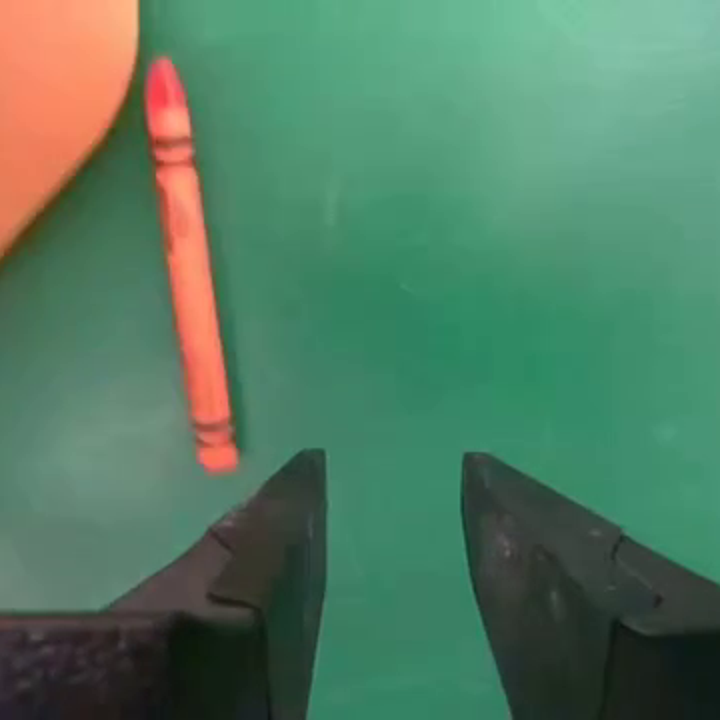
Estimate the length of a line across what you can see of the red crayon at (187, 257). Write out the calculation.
True size ≈ 9.0 cm
Edge pixels: (160, 59), (218, 473)
Apparent size = √((218 − 160)² + (473 − 59)²) = 418 px
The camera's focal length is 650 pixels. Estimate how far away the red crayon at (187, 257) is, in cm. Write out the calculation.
Depth = focal length × true size ÷ apparent size = 650 × 9.0 ÷ 418 = 14.0 cm
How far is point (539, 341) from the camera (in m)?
0.141
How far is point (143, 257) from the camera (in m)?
0.143
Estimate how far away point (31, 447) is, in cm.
16.0
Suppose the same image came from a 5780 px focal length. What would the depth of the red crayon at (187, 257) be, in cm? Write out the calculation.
Depth = focal length × true size ÷ apparent size = 5780 × 9.0 ÷ 418 = 124.4 cm
